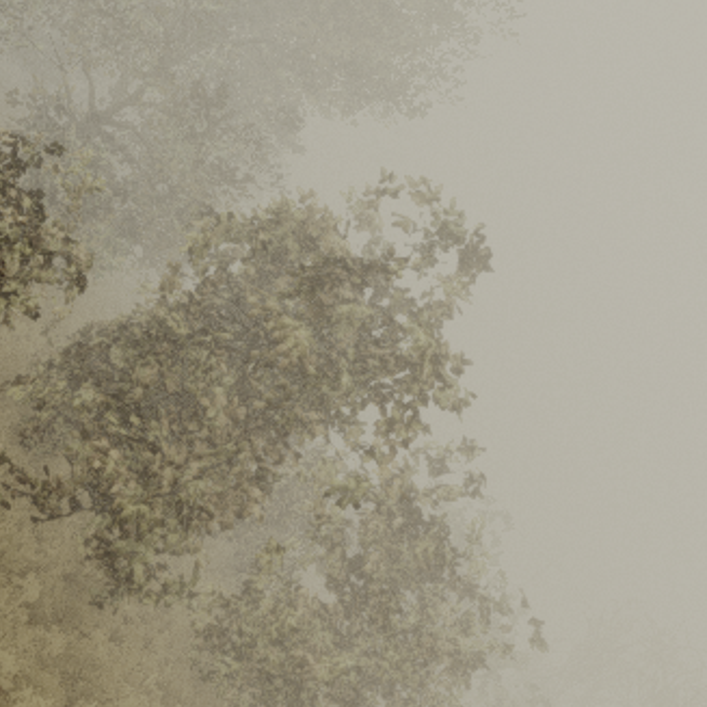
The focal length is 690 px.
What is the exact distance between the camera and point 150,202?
18382 millimetres

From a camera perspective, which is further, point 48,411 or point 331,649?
point 331,649

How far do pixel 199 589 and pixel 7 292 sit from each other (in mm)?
9567

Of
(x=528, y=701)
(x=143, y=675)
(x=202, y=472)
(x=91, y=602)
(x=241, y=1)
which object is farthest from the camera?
(x=528, y=701)

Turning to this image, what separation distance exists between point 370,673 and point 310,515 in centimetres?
649

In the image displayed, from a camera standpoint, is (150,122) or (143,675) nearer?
(143,675)

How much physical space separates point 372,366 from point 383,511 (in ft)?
9.55

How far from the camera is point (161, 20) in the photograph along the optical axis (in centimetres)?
1761

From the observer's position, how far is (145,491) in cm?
916

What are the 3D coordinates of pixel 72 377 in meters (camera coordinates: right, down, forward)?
(-4.63, 0.36, 10.91)

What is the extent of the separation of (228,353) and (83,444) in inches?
89.0

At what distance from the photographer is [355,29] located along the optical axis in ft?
61.8

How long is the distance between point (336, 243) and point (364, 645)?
642cm

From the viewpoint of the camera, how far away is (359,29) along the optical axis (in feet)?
67.3

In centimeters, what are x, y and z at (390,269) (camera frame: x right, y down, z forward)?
(34, -94, 746)

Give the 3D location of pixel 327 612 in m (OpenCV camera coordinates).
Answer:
(-0.56, 4.06, 12.06)

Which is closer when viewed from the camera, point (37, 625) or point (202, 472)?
point (202, 472)

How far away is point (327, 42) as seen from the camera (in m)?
18.9

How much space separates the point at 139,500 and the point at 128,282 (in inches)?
1068

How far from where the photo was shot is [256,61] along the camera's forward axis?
943 inches

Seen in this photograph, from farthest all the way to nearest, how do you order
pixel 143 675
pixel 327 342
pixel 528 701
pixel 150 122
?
1. pixel 528 701
2. pixel 150 122
3. pixel 143 675
4. pixel 327 342

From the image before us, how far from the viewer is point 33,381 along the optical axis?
820cm

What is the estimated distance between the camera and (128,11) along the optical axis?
1665 cm
